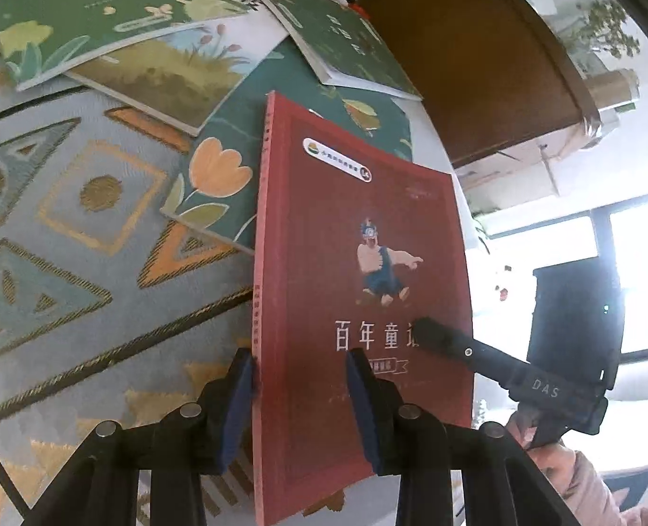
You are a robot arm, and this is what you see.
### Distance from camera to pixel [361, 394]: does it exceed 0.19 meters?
No.

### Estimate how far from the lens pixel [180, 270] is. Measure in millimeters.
124 millimeters.

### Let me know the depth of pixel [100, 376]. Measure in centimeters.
8.8 centimeters.

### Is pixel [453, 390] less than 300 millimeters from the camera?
Yes.

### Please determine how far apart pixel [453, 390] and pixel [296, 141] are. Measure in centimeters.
20.6 centimeters.

